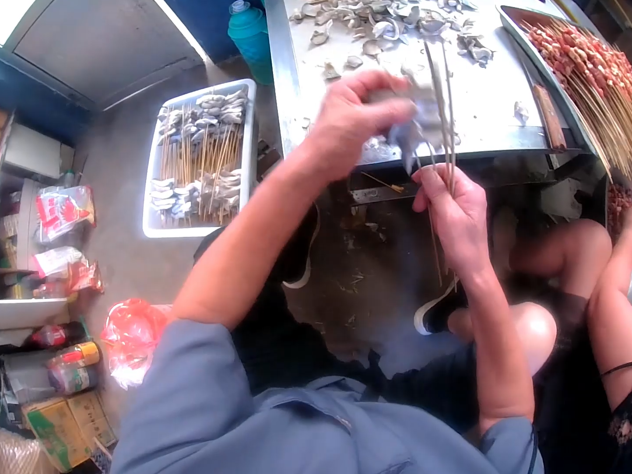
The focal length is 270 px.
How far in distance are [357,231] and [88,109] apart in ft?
4.79

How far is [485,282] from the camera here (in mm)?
229

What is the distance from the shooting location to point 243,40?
65.7 cm

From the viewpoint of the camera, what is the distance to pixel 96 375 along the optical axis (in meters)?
0.85

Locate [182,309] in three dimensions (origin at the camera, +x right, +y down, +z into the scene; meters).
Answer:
(-0.144, 0.080, 0.261)

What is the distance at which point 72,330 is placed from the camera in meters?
0.83

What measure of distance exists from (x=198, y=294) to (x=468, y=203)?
0.29 meters

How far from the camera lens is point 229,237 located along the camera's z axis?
260 millimetres

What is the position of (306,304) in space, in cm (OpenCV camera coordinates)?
(-2.7, 20.6, 80.0)

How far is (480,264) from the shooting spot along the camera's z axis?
9.03 inches

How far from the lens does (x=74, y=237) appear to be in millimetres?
899

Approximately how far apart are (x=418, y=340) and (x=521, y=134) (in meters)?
0.62

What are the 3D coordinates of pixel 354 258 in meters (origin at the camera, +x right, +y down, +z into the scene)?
(0.116, 0.064, 0.797)

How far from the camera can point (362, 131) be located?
0.21m

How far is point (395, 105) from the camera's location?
21.6cm

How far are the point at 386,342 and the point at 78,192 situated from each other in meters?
1.44

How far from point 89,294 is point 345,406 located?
1222mm
